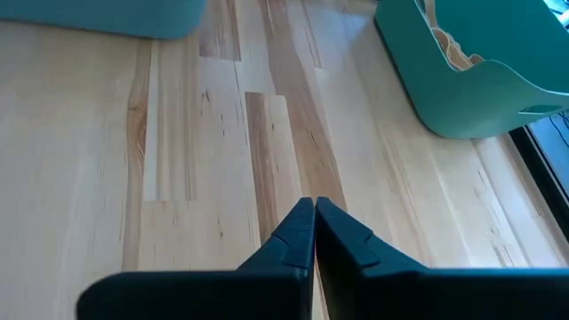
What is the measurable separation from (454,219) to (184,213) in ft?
0.924

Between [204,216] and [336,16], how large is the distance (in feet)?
1.109

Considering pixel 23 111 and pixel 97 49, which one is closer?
pixel 23 111

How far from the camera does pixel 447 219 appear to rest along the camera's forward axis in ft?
1.030

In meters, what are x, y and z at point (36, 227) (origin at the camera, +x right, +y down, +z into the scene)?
(-0.163, 0.043, 0.184)

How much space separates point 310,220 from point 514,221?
385mm

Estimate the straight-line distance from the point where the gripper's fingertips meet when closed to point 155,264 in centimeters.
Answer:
14.7

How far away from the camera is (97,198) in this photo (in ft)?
0.666

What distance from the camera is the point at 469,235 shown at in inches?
12.40

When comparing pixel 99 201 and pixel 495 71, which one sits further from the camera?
pixel 495 71

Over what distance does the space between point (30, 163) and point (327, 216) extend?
222 mm

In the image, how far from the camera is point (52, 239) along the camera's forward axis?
18.4cm

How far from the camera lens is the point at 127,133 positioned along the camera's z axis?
231 millimetres

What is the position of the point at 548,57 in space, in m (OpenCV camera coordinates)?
(0.337, -0.134, 0.373)

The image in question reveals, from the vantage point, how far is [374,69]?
386mm

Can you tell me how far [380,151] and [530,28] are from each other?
0.294m

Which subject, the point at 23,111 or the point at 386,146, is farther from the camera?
the point at 386,146

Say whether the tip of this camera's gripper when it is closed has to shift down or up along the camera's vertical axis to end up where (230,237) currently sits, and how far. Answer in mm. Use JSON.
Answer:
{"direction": "down", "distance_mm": 42}

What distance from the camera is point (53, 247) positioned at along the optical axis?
0.598 ft

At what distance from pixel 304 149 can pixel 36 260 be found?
216mm

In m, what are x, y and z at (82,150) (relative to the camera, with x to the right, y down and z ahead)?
(-0.155, -0.007, 0.214)

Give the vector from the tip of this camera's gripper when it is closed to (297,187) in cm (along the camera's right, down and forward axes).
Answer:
(-0.4, 0.6, 15.6)

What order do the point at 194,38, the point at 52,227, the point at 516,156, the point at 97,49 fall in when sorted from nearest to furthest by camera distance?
the point at 52,227
the point at 97,49
the point at 194,38
the point at 516,156

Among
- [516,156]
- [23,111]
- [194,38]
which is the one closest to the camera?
[23,111]

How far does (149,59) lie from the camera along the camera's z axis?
27.0 centimetres

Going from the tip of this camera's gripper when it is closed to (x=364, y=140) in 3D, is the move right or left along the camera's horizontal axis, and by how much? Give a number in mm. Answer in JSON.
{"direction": "right", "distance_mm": 73}

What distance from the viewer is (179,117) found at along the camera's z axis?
25.4cm
